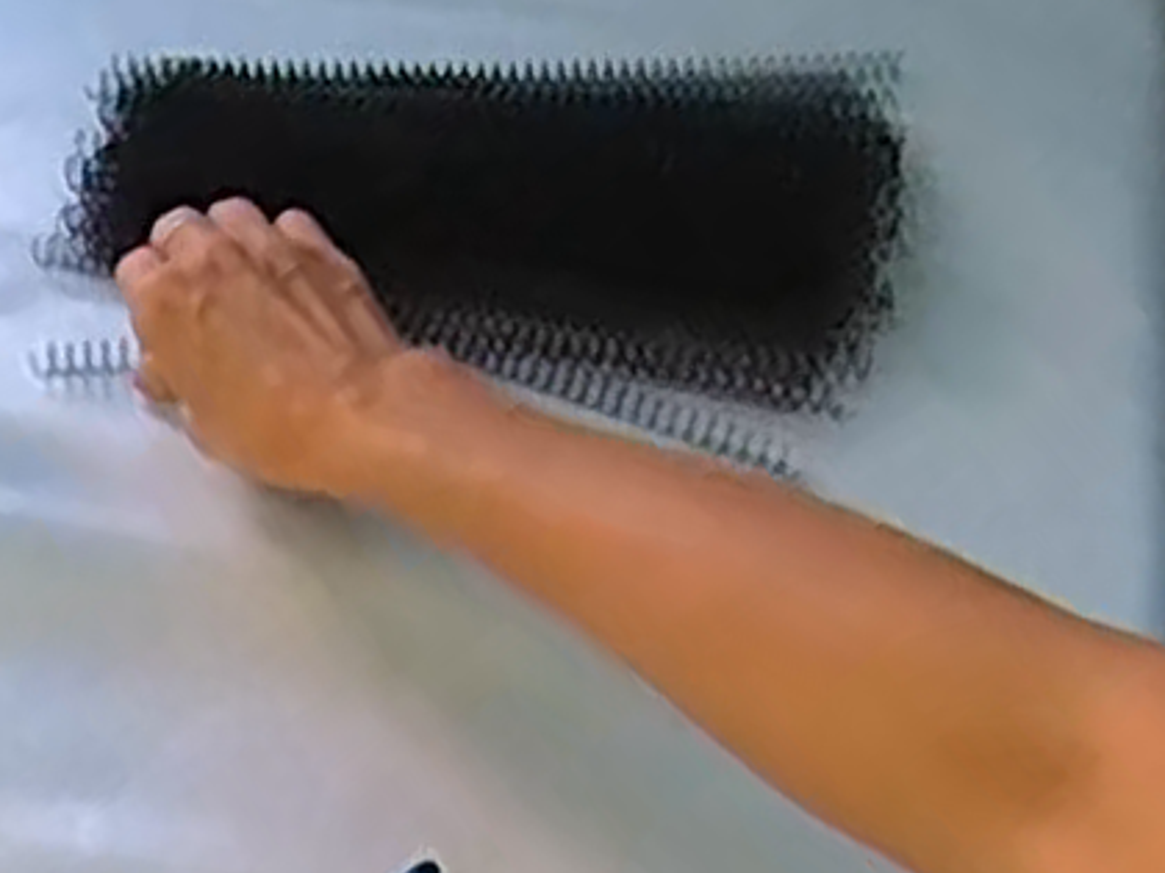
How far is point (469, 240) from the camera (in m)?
0.656
